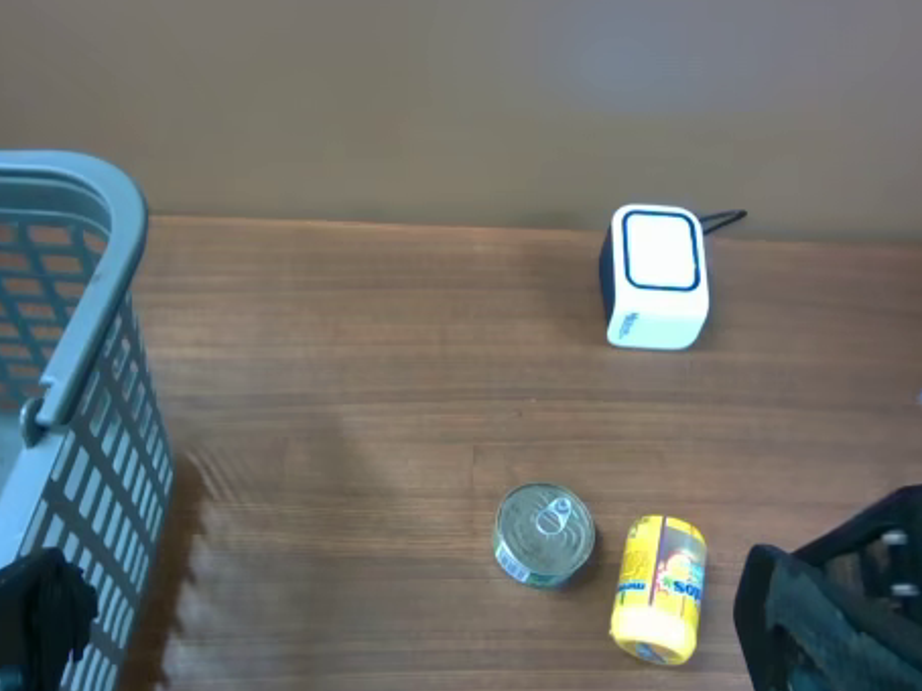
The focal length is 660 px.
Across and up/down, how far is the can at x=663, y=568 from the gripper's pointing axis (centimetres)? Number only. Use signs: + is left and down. -18.0, 27.1
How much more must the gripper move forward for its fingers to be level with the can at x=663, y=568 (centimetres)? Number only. 27.9
